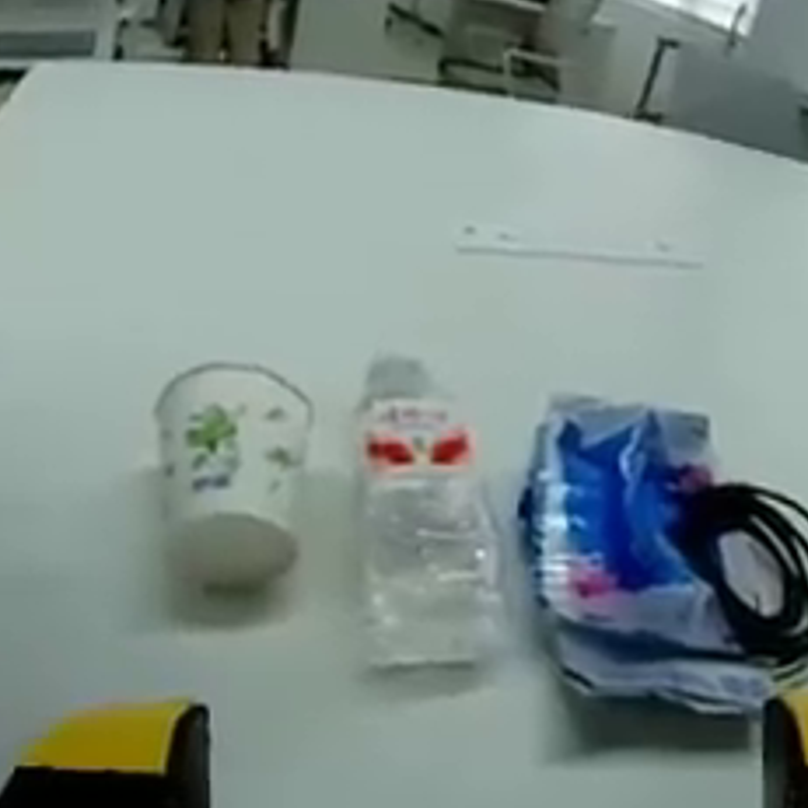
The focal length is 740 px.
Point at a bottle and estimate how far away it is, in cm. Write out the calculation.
Position in the image: (428, 526)
Opposite edges: (360, 513), (486, 507)
Apparent size = √((486 - 360)² + (513 - 507)²) = 126 px
True size ≈ 5.4 cm
Depth = focal length · true size / apparent size = 740 · 5.4 / 126 = 31.7 cm
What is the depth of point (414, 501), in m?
0.308
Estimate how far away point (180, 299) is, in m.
0.472
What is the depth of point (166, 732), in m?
0.090
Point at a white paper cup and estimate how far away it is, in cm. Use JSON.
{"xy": [232, 421], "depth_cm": 29.6}
